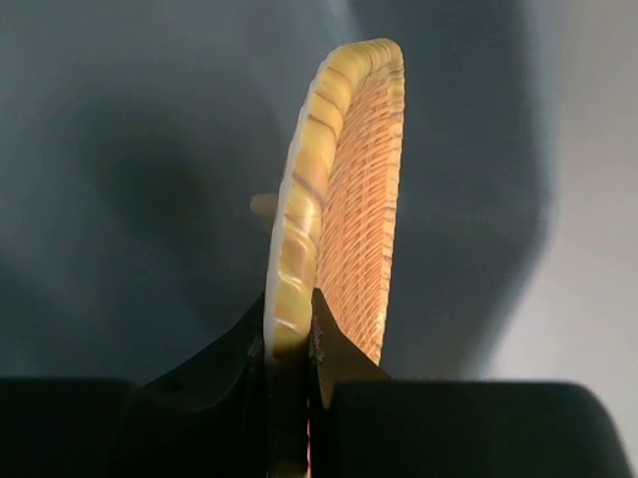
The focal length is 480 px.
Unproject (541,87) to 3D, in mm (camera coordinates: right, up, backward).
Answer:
(158, 108, -342)

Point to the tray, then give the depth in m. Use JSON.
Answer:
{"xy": [343, 188], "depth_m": 0.189}

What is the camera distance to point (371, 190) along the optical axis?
0.214 m

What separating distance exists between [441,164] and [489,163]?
1.64 inches

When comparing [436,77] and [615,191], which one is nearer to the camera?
[436,77]

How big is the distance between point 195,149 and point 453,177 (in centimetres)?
23.0

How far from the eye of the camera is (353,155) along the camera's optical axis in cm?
19.0

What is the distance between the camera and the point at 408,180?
1.471 feet

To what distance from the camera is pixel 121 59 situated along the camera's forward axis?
0.253m

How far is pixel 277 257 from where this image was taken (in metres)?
0.101

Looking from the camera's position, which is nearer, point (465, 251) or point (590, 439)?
point (590, 439)

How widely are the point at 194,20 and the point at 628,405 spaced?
0.661 meters

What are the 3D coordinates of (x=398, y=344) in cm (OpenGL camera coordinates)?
(5.7, -7.6, -34.8)

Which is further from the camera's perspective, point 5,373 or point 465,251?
point 465,251

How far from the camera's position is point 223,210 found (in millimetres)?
315

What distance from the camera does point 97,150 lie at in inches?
9.79

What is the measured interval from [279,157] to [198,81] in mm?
82

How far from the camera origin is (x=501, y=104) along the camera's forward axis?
1.171 ft
